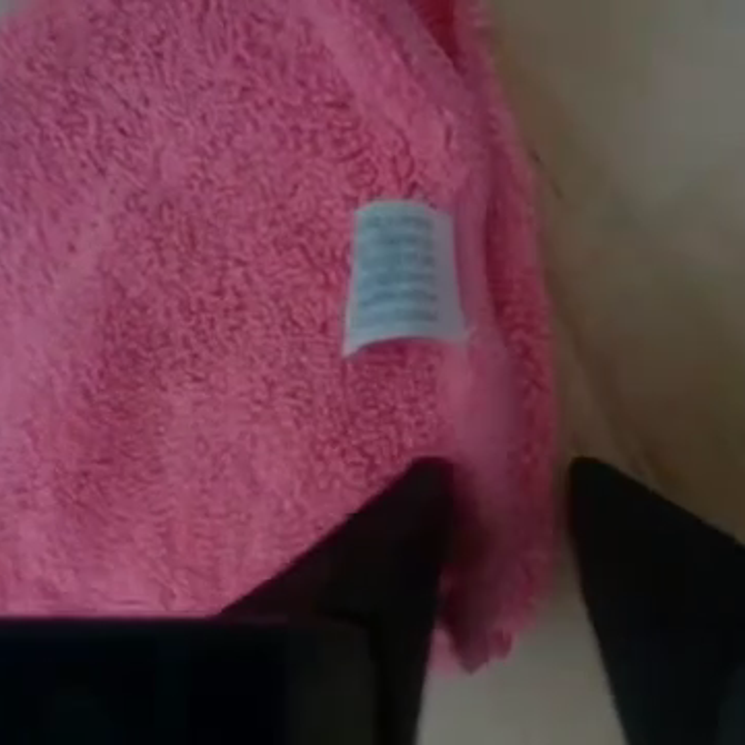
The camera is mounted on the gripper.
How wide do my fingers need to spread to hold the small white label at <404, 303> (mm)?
17

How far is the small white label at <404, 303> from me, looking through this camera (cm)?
10.3

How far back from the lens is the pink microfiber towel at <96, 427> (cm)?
13.6

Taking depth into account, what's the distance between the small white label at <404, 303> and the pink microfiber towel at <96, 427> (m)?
0.077

